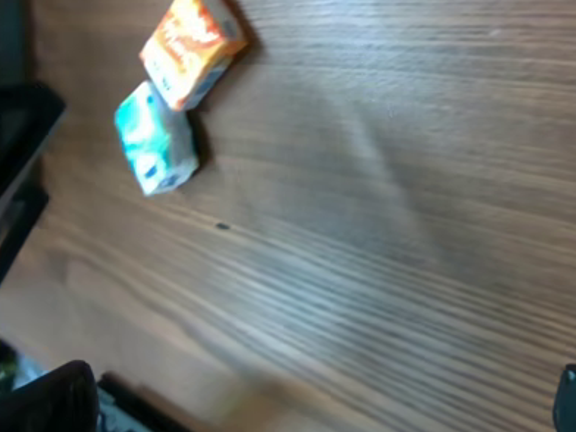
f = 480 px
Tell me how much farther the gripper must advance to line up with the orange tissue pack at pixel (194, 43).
0.252 m
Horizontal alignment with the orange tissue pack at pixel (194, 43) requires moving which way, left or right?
left
